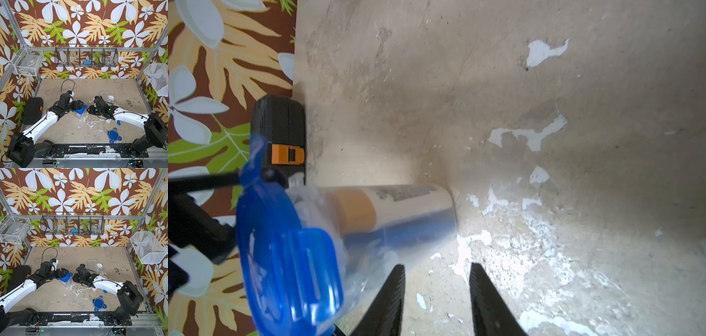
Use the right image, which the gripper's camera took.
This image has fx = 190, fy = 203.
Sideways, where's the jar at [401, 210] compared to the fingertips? 0.027 metres to the left.
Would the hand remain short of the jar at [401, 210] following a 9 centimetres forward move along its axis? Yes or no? No
